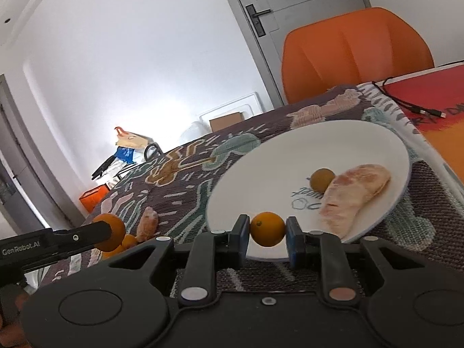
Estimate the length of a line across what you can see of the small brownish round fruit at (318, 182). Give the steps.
Actual size ≈ 2.6 cm
Edges: (313, 190), (328, 169)
Apparent size = √((328 - 313)² + (190 - 169)²) = 26 px
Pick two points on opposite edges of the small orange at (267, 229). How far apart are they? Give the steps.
Actual size ≈ 1.7 cm
Edges: (267, 211), (267, 247)
Apparent size = 247 - 211 = 36 px
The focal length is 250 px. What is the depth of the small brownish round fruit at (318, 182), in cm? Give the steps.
Depth = focal length · actual size / apparent size = 250 · 2.6 / 26 = 25.0 cm
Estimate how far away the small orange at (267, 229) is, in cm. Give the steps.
Depth = focal length · actual size / apparent size = 250 · 1.7 / 36 = 11.8 cm
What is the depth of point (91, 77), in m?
1.686
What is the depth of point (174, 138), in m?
1.937
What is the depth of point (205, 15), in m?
1.473
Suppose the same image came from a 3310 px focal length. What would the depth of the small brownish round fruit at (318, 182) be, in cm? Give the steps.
Depth = focal length · actual size / apparent size = 3310 · 2.6 / 26 = 331.0 cm
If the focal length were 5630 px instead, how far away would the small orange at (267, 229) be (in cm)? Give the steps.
Depth = focal length · actual size / apparent size = 5630 · 1.7 / 36 = 265.9 cm
